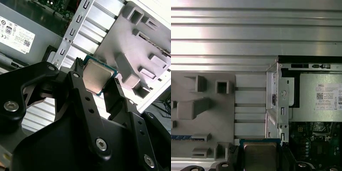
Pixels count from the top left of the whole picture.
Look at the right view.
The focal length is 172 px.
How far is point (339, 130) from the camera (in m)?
0.410
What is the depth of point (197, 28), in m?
0.431
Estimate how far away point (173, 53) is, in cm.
42.9
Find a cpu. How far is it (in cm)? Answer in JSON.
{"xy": [260, 160], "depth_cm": 15.0}
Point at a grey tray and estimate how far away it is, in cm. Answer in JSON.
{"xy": [186, 114], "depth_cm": 27.9}
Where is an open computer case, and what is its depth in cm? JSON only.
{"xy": [328, 96], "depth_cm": 26.9}
